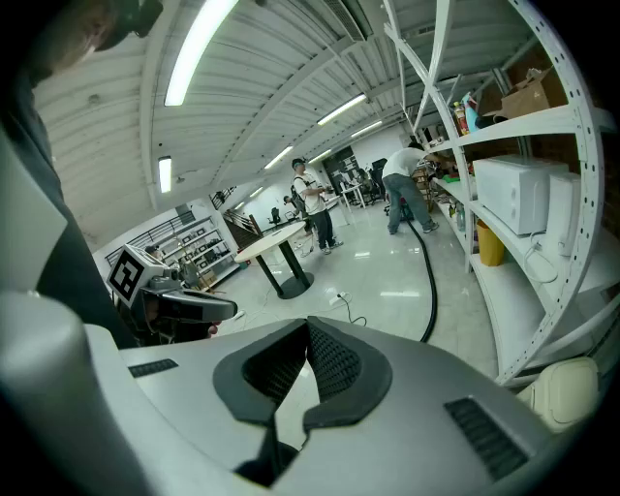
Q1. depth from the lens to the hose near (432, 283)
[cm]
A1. It's 100.3 centimeters away.

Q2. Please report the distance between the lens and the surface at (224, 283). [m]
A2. About 3.696 meters from the camera.

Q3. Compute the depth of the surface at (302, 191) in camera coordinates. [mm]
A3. 2243 millimeters, roughly.

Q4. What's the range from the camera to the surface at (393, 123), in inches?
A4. Close to 179.1 inches.

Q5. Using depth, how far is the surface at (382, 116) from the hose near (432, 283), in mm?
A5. The distance is about 5893 millimeters.

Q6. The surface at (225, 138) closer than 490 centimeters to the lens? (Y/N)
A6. Y

